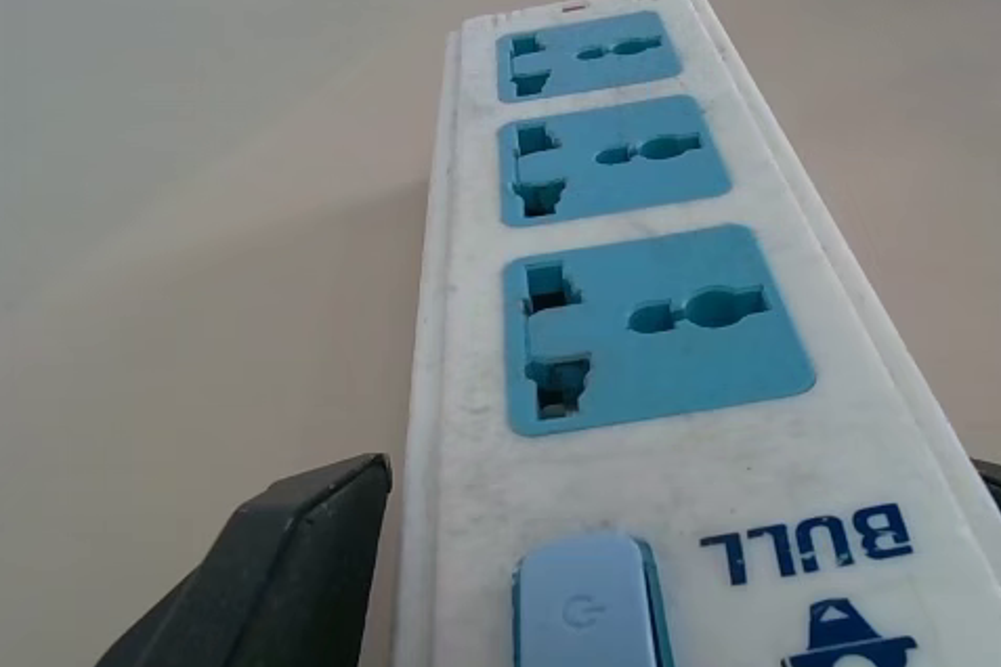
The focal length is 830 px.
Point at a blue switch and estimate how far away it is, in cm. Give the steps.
Location: (588, 640)
Edges: (515, 647), (655, 634)
Apparent size = sqrt((655 - 515)^2 + (647 - 634)^2) = 141 px
Physical size ≈ 1.2 cm
Distance from the camera = focal length * physical size / apparent size = 830 * 1.2 / 141 = 7.1 cm
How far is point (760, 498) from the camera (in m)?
0.079
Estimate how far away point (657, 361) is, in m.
0.095
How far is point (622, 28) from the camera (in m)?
0.162
